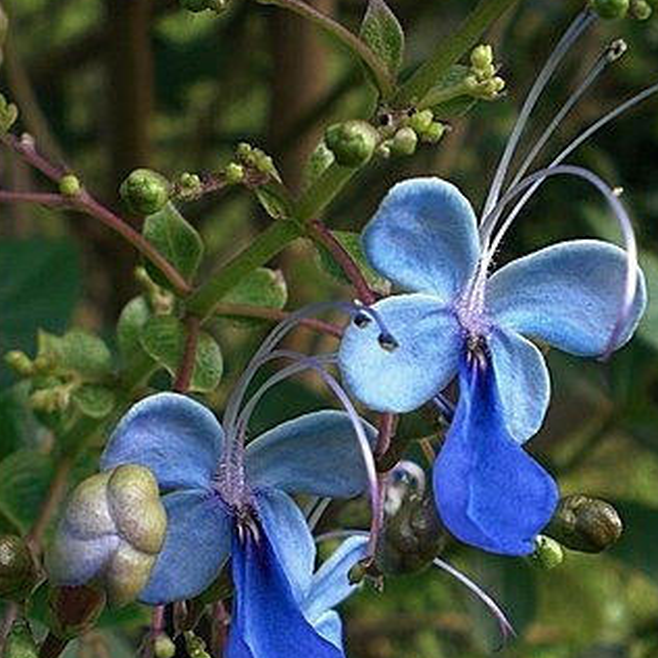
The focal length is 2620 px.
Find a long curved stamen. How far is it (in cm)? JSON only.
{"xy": [529, 105], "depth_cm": 24.8}
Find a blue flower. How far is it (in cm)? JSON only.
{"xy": [482, 346], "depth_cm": 23.2}
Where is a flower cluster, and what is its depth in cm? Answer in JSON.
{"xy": [348, 454], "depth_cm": 24.0}
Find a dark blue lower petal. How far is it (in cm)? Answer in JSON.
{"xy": [277, 644], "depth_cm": 23.0}
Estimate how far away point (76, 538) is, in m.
0.220
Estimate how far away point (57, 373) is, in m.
0.271
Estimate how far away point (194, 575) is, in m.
0.235
